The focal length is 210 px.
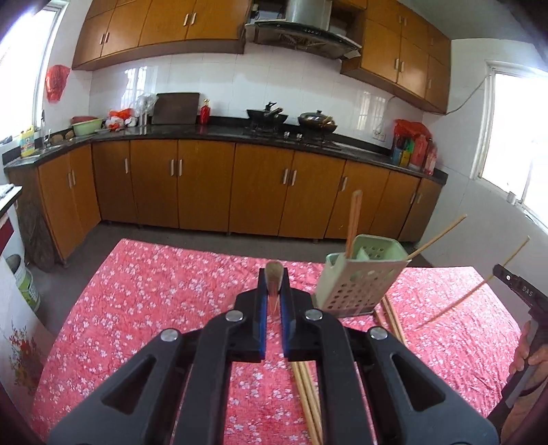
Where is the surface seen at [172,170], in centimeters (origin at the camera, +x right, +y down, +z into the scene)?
(-68.5, -35.6, 128.0)

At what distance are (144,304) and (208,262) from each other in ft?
0.547

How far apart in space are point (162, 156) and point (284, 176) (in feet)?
2.795

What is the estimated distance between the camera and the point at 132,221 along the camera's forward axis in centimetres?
143.6

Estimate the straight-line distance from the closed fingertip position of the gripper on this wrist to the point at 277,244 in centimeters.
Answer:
151.4

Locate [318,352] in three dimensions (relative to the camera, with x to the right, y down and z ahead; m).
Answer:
(0.016, 0.047, 0.065)

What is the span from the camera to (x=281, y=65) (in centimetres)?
146.3

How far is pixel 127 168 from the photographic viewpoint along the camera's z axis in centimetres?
121.6

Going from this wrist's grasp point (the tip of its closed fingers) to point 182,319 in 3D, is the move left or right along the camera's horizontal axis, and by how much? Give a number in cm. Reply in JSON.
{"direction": "left", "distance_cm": 14.7}

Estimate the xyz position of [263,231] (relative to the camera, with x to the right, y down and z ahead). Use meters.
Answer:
(-0.077, 0.064, 1.623)

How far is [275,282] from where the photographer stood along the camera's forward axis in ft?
0.371

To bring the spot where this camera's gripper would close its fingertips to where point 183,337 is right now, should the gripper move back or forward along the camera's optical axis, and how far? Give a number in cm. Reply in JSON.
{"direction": "back", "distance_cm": 6.5}

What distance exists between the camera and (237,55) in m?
1.378

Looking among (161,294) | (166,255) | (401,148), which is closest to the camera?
(161,294)

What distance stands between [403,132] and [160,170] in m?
2.217

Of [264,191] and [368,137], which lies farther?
[368,137]

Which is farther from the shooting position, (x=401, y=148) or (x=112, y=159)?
(x=401, y=148)

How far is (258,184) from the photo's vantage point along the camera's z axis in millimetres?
1415

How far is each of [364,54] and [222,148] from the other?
135.3 cm

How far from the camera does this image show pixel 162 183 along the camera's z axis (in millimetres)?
1315

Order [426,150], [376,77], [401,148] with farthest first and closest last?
1. [401,148]
2. [426,150]
3. [376,77]

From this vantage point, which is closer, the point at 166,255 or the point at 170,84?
the point at 166,255

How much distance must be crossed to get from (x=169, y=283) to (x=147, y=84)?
1993 millimetres

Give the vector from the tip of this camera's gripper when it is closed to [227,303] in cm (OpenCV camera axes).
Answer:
(-8.0, 10.4, 21.4)

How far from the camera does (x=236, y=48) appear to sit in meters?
1.222

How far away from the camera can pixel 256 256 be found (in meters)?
1.473

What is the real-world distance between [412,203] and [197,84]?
2.204 metres
